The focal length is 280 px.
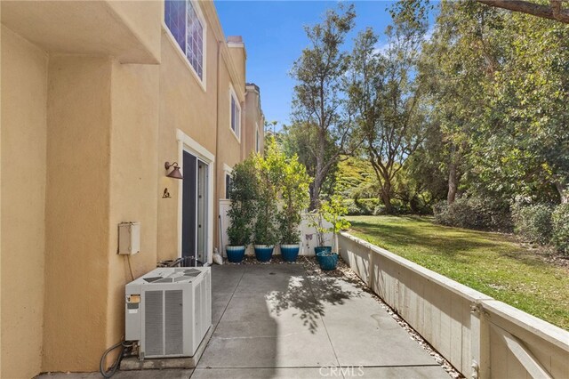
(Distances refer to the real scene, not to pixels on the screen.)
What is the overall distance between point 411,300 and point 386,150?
21.7m

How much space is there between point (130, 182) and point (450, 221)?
1816 cm

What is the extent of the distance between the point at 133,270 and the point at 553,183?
552 inches

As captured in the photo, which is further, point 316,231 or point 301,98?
point 301,98

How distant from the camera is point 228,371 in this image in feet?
9.78

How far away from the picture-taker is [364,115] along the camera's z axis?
19078mm

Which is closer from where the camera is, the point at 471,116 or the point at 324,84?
the point at 471,116

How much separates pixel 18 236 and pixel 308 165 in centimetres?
2783

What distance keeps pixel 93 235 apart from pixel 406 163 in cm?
2549

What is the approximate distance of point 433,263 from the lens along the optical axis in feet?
22.4

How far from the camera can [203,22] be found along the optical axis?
6734 mm

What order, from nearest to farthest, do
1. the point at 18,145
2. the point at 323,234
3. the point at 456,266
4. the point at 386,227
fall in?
1. the point at 18,145
2. the point at 456,266
3. the point at 323,234
4. the point at 386,227

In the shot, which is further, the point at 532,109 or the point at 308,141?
the point at 308,141

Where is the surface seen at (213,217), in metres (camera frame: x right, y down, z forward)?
(-1.94, 0.77, 7.74)

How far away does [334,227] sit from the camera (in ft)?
25.4

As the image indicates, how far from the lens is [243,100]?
13289 millimetres

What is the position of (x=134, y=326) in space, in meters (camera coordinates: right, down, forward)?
(-1.58, 1.44, 2.96)

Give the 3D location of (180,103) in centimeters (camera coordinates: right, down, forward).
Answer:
(-195, -160, 525)

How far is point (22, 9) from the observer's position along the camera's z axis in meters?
2.19

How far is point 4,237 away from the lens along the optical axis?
240 cm

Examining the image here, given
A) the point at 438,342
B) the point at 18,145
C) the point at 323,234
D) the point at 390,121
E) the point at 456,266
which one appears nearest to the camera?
the point at 18,145

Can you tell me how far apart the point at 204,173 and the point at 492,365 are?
646 cm

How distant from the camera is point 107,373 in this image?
9.29ft
